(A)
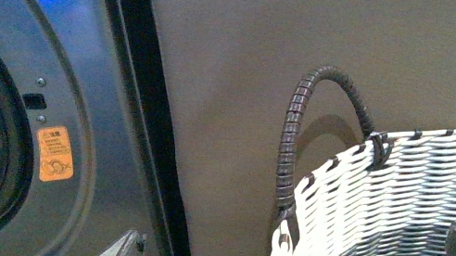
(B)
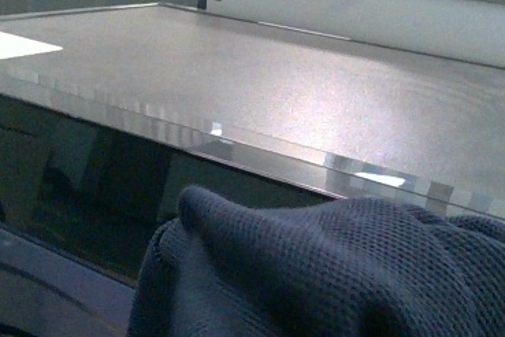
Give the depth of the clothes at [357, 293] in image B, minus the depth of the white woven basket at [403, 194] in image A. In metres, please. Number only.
-0.321

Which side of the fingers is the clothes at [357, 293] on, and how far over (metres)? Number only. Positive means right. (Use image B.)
+0.003

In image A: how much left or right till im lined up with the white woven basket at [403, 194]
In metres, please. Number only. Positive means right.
+0.145

